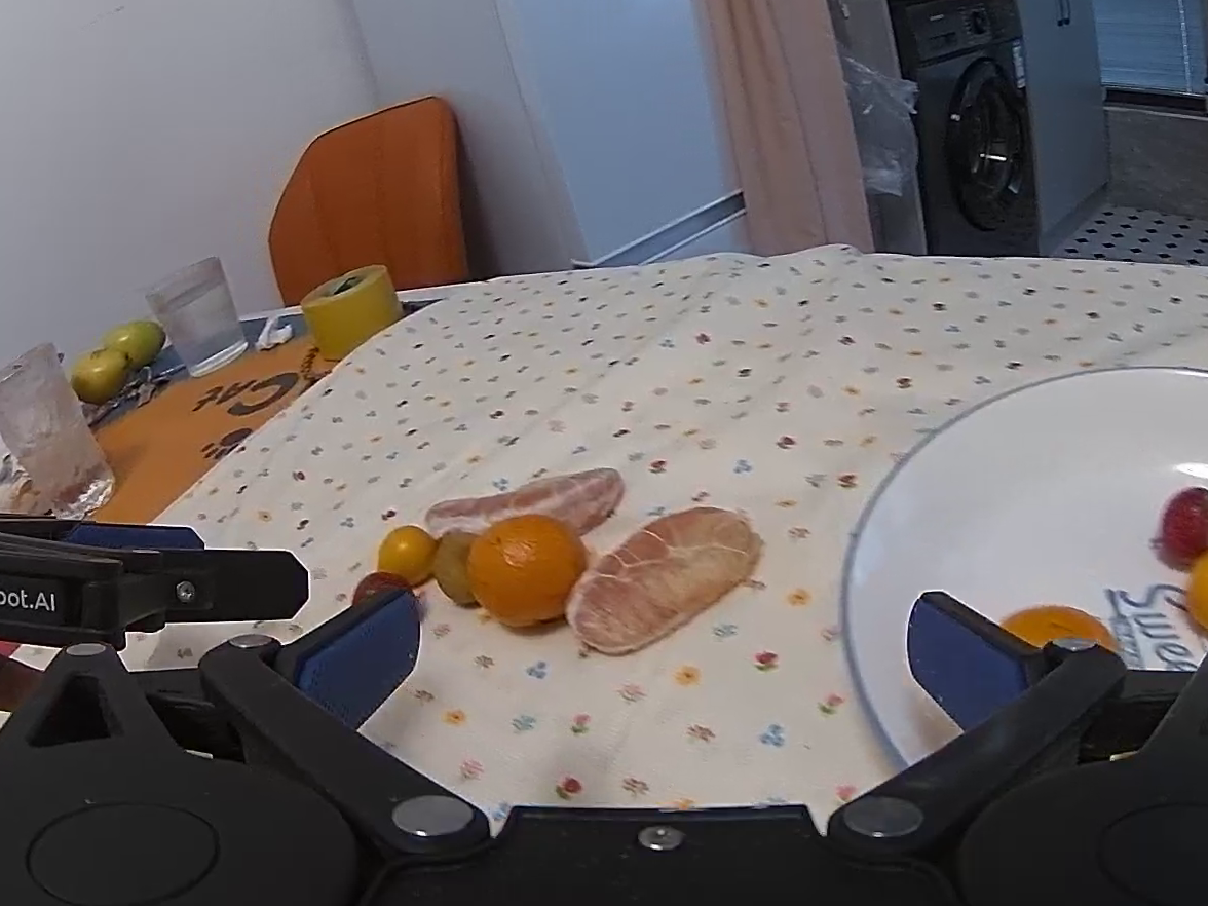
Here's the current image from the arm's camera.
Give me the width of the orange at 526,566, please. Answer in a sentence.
To grasp the orange at 526,566, the gripper must open about 4.0 cm.
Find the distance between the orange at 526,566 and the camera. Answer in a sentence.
Seen from the camera, the orange at 526,566 lies at a depth of 26.1 cm.
